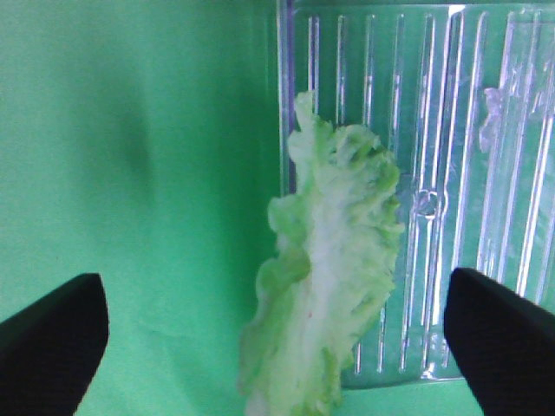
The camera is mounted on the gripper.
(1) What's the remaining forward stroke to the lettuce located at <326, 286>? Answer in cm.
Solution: That'd be 4 centimetres.
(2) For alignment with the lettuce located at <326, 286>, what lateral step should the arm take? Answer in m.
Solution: It's 0.02 metres right.
